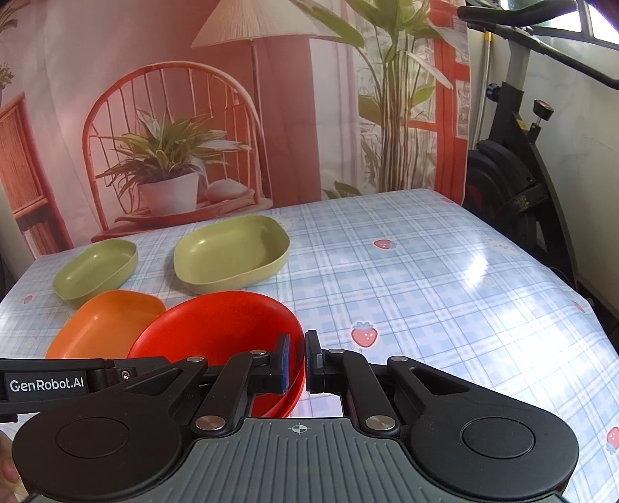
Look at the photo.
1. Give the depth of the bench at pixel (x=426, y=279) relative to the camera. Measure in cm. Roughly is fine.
31 centimetres
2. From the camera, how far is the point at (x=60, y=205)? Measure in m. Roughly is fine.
0.53 metres
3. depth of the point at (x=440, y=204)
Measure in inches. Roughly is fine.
18 inches
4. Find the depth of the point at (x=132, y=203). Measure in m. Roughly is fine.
0.58 metres
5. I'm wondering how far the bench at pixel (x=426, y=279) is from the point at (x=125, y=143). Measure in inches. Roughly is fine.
24 inches
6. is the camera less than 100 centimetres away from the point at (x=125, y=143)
yes
